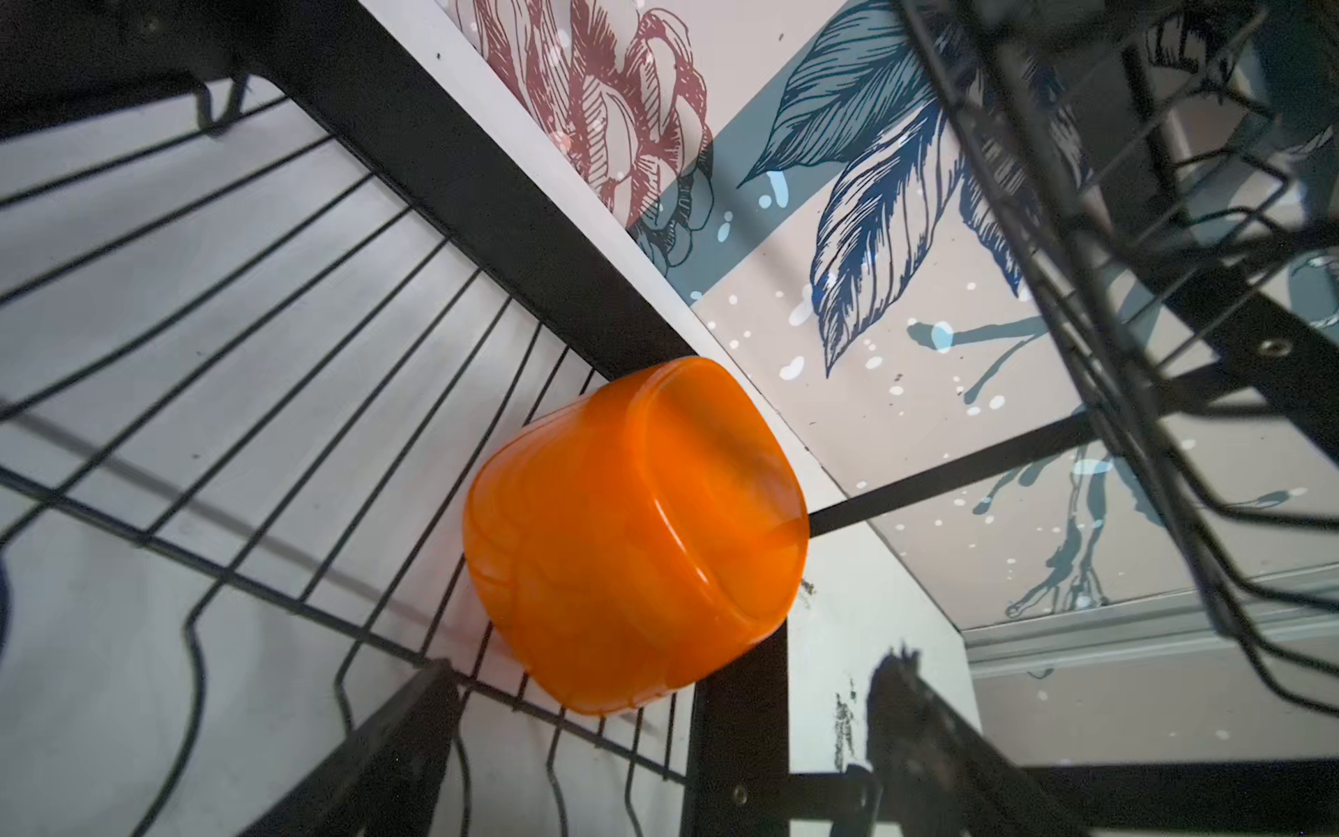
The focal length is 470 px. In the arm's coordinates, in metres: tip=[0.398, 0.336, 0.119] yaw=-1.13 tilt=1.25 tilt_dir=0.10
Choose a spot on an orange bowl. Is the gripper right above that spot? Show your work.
Orange bowl: at (623, 536)
Spot straight below the gripper: (460, 718)
Offset right in the picture ≈ 0.005 m
Offset up in the picture ≈ 0.035 m
Picture right, in the arm's axes = (cos(yaw), sin(yaw)) = (cos(-1.13), sin(-1.13)) = (0.427, -0.904)
Picture up, in the arm's axes = (-sin(yaw), cos(yaw)) = (0.904, 0.427)
Move = offset right · picture right + offset up · picture up = 0.005 · (0.427, -0.904) + 0.035 · (0.904, 0.427) = (0.034, 0.010) m
Goal = tip + move = (0.398, 0.336) + (0.034, 0.010) = (0.432, 0.346) m
Length of the move = √(0.034² + 0.010²) = 0.035 m
Lined up (within 0.02 m)? 0.035 ≥ 0.02, so no
